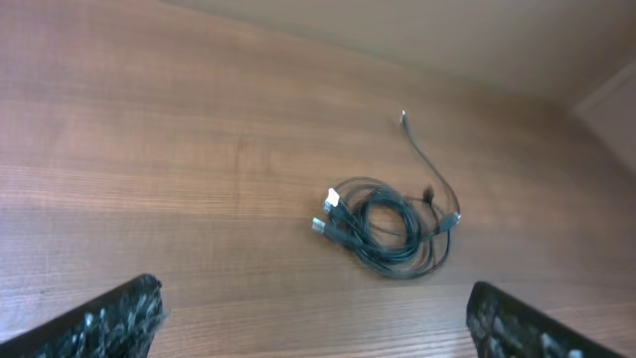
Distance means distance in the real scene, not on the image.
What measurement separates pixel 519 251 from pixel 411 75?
392 millimetres

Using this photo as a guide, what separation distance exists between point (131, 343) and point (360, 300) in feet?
0.789

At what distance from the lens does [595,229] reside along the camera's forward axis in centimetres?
53.1

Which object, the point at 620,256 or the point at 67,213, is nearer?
the point at 67,213

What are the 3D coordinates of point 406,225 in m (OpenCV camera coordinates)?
(0.103, 0.052, 0.375)

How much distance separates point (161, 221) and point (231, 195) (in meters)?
0.067

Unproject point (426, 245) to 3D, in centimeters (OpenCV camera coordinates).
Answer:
(12.5, 7.5, 37.1)

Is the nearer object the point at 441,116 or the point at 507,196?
the point at 507,196

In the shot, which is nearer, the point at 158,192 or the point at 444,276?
the point at 158,192

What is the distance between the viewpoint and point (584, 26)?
0.703 meters

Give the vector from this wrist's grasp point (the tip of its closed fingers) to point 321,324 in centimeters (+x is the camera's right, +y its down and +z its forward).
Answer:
(0.3, 8.8, 17.5)

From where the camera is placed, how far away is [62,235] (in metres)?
0.241

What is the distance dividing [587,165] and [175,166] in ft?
2.670

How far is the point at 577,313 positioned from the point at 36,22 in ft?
2.397

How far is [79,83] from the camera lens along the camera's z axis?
337mm

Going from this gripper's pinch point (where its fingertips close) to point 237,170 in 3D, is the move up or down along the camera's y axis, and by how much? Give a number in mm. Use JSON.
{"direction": "up", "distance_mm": 44}

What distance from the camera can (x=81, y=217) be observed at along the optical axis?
10.01 inches

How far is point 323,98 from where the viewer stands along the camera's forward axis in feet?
1.586

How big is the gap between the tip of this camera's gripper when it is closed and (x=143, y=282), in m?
0.047

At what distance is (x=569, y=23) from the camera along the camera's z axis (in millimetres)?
689

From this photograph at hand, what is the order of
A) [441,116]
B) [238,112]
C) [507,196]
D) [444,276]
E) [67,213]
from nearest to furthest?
[67,213] → [444,276] → [238,112] → [507,196] → [441,116]

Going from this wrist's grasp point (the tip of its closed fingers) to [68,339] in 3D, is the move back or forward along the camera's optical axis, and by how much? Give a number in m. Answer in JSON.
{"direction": "back", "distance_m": 0.034}

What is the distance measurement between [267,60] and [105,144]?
0.897 ft

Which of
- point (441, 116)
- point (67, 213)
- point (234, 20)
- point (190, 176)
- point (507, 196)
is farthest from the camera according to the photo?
point (441, 116)

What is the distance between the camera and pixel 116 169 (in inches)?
11.46

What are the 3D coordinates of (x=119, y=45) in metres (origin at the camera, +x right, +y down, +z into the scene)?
(-0.247, -0.168, 0.397)

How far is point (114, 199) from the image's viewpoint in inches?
10.75
